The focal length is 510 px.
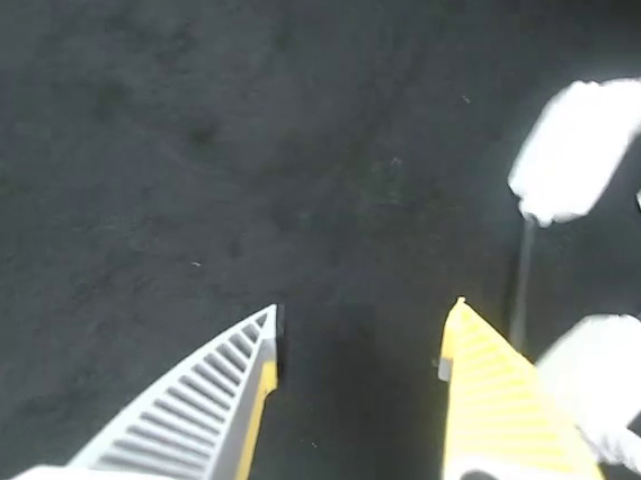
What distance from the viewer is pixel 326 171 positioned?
0.638ft

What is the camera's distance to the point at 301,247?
18.5 centimetres

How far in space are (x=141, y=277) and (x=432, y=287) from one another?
0.10m

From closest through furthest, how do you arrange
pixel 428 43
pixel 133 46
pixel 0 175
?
pixel 0 175, pixel 133 46, pixel 428 43

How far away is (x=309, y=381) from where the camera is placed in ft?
0.57

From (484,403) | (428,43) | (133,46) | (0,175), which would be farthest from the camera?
(428,43)

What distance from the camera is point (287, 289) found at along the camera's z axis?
0.18 m

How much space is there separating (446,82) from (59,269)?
16.5 cm

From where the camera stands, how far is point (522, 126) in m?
0.22

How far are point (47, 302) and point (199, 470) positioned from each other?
0.366 ft

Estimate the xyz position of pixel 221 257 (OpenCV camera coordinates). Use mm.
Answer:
(-35, 6, 178)

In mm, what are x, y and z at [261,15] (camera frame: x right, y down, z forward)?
(-23, -89, 205)

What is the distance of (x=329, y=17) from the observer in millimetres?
211

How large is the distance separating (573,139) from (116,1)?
0.18 metres

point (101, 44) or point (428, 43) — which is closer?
point (101, 44)

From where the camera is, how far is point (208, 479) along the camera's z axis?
0.250 feet

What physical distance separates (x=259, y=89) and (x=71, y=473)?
0.15m

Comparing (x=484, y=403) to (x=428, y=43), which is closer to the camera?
(x=484, y=403)

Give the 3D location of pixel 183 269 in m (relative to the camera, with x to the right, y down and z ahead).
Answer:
(-0.047, 0.010, 0.175)

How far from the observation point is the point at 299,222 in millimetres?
187

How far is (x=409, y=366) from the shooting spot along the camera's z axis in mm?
183

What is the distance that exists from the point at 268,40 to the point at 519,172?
113mm
